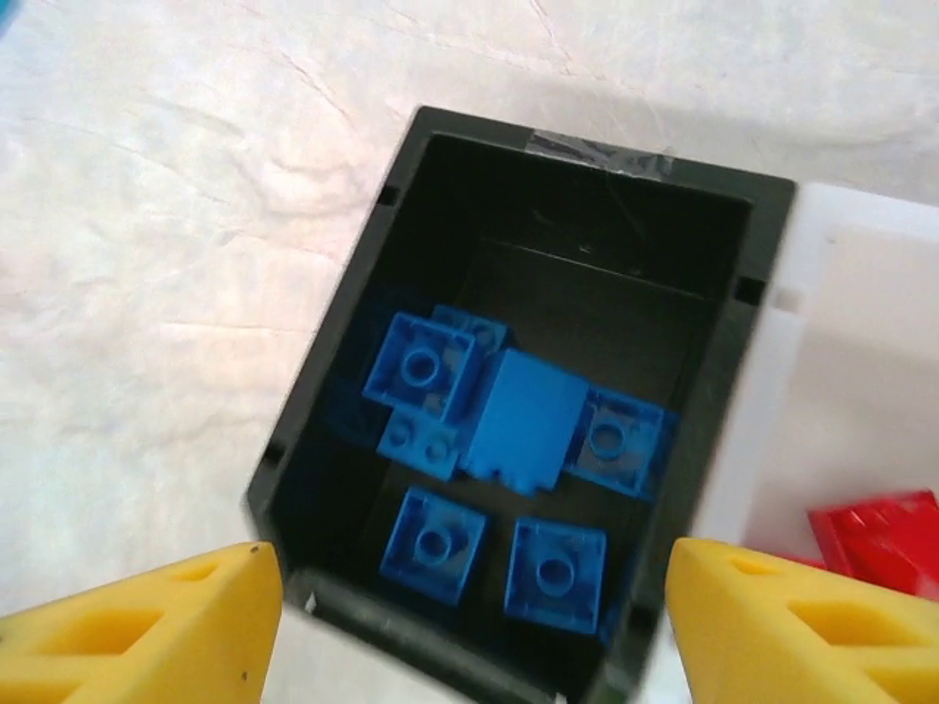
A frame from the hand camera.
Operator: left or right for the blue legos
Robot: right
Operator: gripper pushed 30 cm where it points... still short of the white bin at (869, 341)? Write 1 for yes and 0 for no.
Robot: 0
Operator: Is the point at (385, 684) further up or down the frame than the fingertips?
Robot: down
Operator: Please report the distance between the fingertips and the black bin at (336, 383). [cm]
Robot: 10.4 cm
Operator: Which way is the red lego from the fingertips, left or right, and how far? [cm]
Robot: right 11.1 cm
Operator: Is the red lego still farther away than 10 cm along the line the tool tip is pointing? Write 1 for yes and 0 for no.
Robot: 0
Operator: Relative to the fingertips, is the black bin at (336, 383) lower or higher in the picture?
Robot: higher
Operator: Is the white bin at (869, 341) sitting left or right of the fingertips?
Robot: right
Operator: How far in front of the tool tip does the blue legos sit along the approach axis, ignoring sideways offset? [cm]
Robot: 9.3 cm
